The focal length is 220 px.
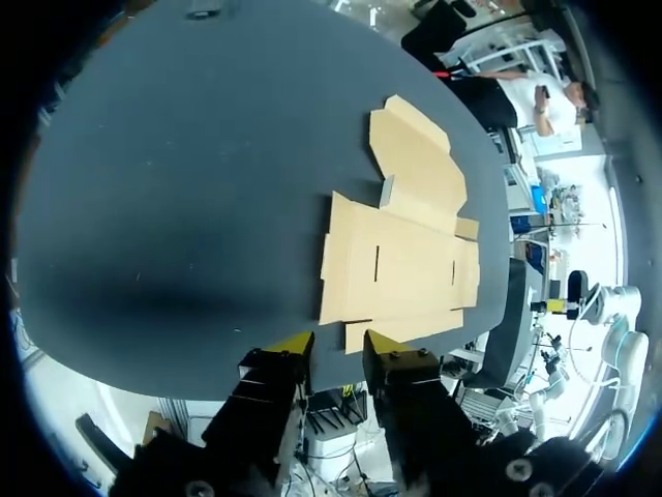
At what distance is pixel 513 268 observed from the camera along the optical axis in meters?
0.903

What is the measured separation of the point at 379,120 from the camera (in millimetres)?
273

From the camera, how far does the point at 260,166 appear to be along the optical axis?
0.192 m

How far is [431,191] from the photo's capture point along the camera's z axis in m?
0.332

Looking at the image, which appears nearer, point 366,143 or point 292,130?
point 292,130

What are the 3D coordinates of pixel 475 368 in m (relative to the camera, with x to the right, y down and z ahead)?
(1.188, 0.989, 1.464)

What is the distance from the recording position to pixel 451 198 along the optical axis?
1.191ft

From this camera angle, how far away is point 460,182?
1.261 ft

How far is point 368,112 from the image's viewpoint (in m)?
0.268

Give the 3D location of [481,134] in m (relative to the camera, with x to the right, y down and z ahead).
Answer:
(0.478, -0.413, 0.538)

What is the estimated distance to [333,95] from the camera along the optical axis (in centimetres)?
23.7

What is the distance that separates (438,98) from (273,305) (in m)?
0.562

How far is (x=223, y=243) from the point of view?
17.6cm

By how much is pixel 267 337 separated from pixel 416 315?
0.722ft

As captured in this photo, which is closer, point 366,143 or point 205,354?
point 205,354

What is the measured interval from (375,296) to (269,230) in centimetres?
15.1

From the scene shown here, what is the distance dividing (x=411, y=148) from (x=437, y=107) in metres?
0.215

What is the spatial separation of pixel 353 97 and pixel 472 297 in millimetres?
427

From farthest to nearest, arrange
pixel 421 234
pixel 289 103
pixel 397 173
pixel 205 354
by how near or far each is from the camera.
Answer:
pixel 421 234
pixel 397 173
pixel 289 103
pixel 205 354

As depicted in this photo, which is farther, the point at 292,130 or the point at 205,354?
the point at 292,130

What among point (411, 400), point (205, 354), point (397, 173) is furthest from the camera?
point (397, 173)

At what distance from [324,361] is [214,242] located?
0.565 feet

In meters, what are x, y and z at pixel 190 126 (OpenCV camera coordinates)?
(-0.149, -0.128, 0.150)
